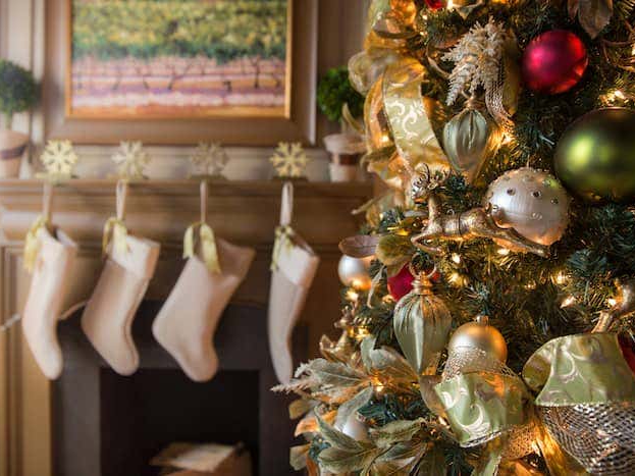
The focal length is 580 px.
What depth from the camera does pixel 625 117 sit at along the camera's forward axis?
0.67 m

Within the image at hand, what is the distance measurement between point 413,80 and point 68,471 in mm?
1731

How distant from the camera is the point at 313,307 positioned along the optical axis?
1.90 m

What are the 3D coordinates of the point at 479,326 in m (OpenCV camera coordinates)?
(0.21, 0.12, 0.76)

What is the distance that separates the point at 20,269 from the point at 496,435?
1.73 m

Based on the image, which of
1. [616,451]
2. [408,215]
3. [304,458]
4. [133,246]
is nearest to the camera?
[616,451]

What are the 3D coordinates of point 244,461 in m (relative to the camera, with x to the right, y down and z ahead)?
(-0.26, 0.79, 2.06)

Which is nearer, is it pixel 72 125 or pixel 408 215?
pixel 408 215

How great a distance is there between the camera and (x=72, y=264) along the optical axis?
1.82 metres

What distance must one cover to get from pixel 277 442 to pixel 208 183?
864 mm

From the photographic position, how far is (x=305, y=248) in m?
1.76

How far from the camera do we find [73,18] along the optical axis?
1.95 metres

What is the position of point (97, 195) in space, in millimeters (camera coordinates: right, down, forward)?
(-703, -137, 1864)

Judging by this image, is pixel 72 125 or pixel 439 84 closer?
pixel 439 84

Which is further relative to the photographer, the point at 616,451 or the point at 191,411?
the point at 191,411

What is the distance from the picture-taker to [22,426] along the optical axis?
195 cm

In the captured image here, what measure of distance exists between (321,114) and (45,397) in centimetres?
130

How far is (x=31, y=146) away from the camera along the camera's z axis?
1971 millimetres

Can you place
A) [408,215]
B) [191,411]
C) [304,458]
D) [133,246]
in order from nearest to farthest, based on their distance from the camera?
[408,215] < [304,458] < [133,246] < [191,411]

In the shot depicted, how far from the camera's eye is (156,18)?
6.33ft

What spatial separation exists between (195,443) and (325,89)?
136 cm

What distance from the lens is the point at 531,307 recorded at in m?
0.82

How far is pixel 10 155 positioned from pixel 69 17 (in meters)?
0.50
